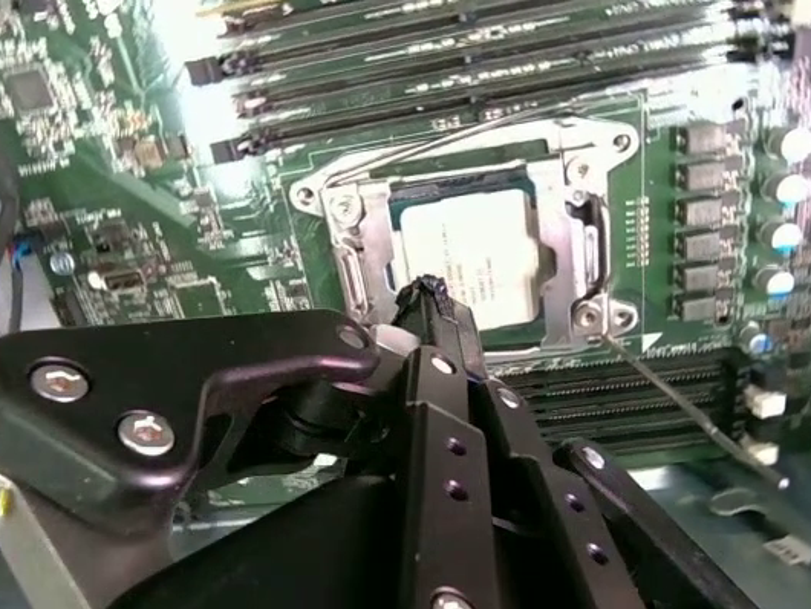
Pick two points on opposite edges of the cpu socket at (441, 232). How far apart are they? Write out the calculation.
Real span ~ 8.5 cm
Edges: (329, 230), (609, 235)
Span in the image = sqrt((609 - 329)**2 + (235 - 230)**2) = 280 px
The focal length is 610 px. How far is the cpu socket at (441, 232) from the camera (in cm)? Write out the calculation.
Distance = focal length * real span / span in the image = 610 * 8.5 / 280 = 18.5 cm
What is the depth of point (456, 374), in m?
0.124
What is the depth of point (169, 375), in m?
0.084
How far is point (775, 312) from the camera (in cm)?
19.7
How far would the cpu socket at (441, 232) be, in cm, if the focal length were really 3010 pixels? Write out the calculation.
Distance = focal length * real span / span in the image = 3010 * 8.5 / 280 = 91.4 cm
